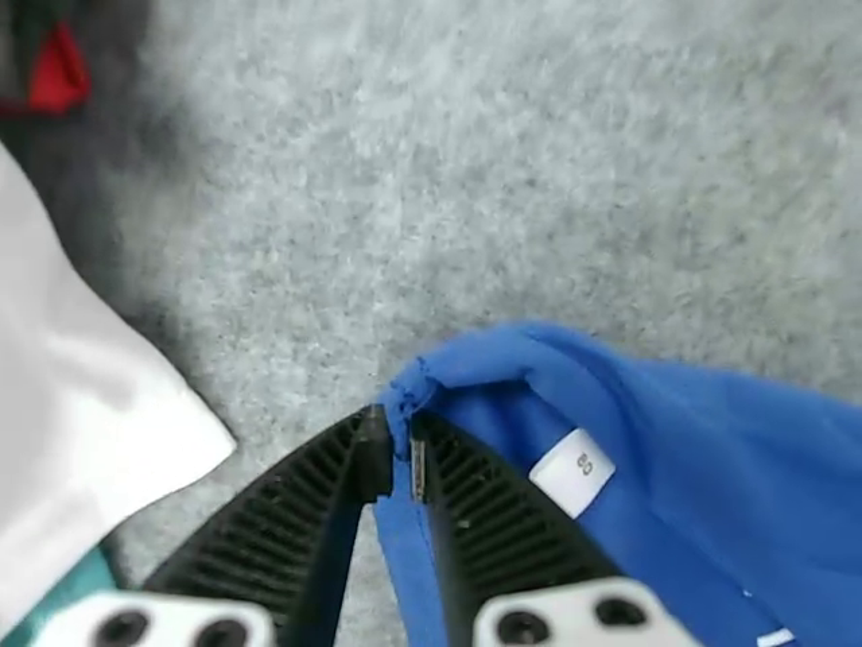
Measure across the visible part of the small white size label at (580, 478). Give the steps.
Physical span ~ 1.4 cm
Edge pixels: (552, 449), (597, 495)
Apparent span = sqrt((597 - 552)**2 + (495 - 449)**2) = 64 px
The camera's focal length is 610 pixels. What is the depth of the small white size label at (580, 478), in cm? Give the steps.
Distance = focal length * physical span / apparent span = 610 * 1.4 / 64 = 13.3 cm
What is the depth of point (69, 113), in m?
0.130
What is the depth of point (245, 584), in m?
0.080
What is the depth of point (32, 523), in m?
0.137
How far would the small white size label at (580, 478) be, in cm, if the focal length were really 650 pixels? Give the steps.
Distance = focal length * physical span / apparent span = 650 * 1.4 / 64 = 14.2 cm
